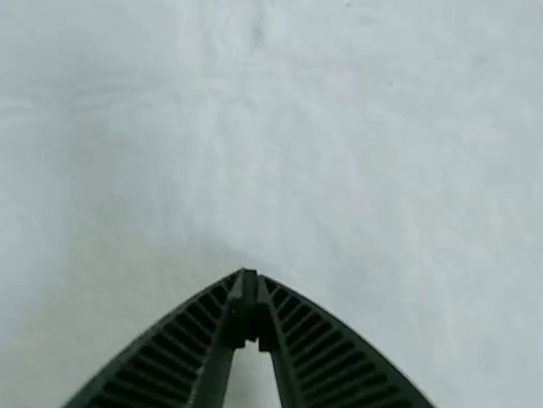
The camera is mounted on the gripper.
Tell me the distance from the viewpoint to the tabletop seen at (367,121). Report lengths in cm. 15.2 centimetres.
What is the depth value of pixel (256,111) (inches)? 6.4 inches.
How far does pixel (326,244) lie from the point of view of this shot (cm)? 14.7 centimetres.
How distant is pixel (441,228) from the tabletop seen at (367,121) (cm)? 4.0 centimetres.
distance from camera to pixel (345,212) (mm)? 148 millimetres.
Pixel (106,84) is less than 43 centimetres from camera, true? Yes.
